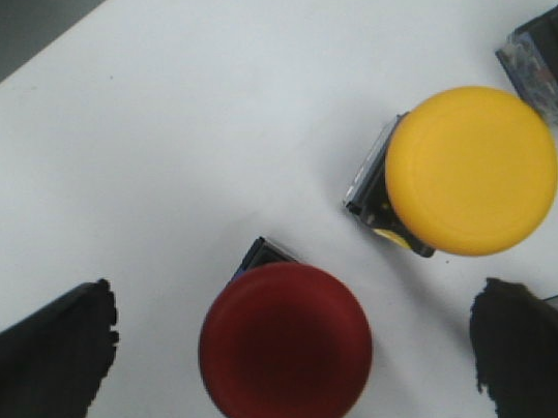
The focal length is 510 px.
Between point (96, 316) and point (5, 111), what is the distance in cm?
11.3

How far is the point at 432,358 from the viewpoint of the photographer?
185 mm

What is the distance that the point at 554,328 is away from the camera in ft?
0.28

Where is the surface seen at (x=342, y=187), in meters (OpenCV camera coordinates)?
(0.023, -0.008, 0.185)

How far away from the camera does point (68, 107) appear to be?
185 mm

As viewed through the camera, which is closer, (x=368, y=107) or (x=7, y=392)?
(x=7, y=392)

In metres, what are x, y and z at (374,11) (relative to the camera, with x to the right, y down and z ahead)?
(0.035, -0.073, 0.185)

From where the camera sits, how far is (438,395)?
7.29 inches

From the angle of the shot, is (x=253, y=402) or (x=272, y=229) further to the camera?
(x=272, y=229)

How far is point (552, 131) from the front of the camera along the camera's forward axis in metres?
0.19

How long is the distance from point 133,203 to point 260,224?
0.05 meters

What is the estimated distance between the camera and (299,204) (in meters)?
0.18

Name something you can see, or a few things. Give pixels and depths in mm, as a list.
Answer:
- red button [284, 350]: 110 mm
- yellow button [471, 170]: 110 mm

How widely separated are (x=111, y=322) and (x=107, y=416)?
88mm

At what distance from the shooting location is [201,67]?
0.607 feet

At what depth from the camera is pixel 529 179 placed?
0.362ft

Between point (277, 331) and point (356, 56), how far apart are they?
11.6cm

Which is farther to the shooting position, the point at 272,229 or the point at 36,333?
the point at 272,229
